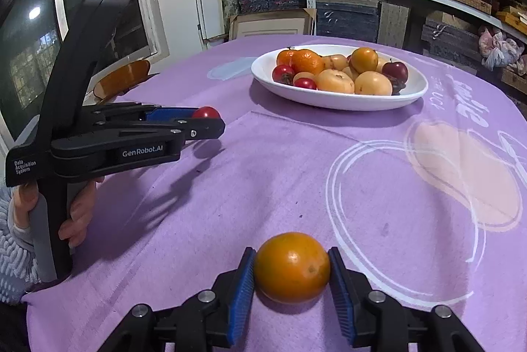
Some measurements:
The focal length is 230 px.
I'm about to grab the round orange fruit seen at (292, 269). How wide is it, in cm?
3.8 centimetres
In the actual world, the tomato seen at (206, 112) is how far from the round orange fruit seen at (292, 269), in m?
0.155 metres
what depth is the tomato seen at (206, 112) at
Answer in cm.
18.2 centimetres
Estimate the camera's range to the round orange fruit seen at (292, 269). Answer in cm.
10.1 centimetres
